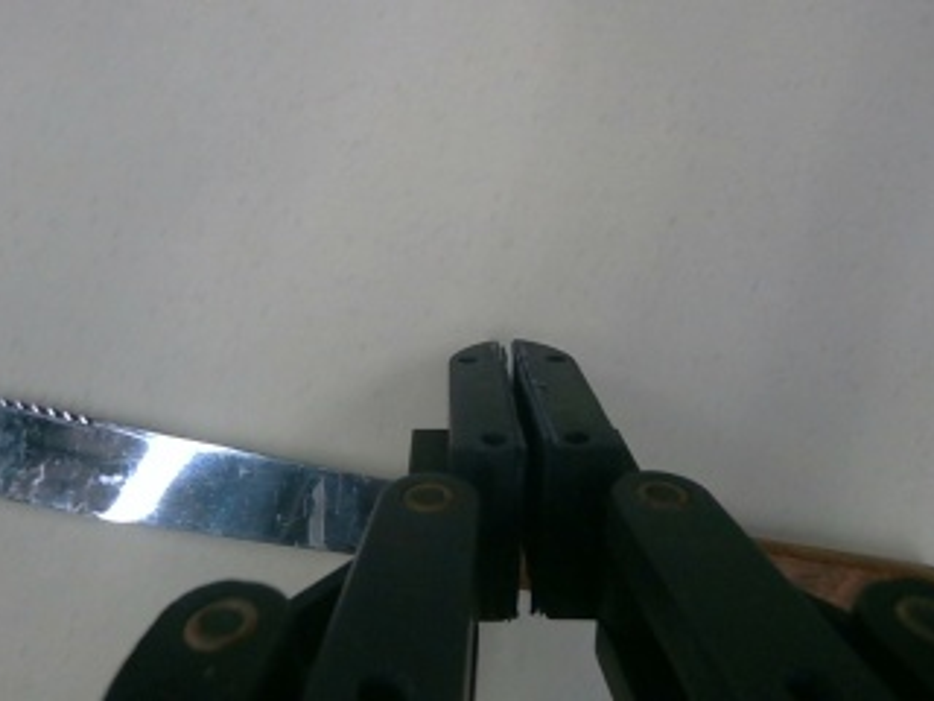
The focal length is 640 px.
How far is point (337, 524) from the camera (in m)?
0.105
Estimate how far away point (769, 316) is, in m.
0.127
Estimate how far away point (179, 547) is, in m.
0.102
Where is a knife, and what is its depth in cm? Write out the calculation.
Position in the image: (112, 471)
Edge pixels: (91, 515), (110, 423)
Span in pixels = √((110 − 91)² + (515 − 423)²) = 94 px
True span ≈ 1.5 cm
Distance = focal length × true span ÷ span in pixels = 640 × 1.5 ÷ 94 = 10.2 cm
